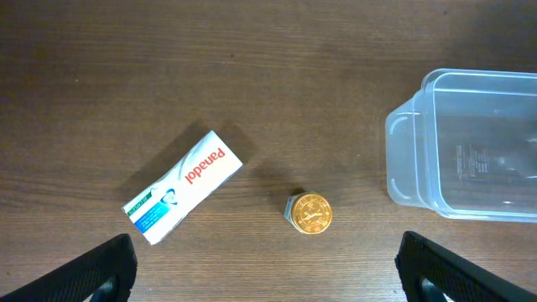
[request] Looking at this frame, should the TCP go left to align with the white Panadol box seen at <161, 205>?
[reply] Yep
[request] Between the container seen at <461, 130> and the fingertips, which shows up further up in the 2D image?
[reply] The container seen at <461, 130>
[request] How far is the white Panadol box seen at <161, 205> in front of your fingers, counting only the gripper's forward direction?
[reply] 149 mm
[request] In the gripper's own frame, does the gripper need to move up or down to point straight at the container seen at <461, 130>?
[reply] Down
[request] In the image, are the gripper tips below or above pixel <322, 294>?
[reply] Above
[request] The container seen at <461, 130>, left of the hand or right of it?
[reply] Right
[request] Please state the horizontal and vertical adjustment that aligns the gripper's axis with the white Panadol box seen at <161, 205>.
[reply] Left: 107 mm, down: 96 mm
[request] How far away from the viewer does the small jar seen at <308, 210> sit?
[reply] 262 mm
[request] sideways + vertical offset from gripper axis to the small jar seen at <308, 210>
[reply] Right: 38 mm, down: 93 mm
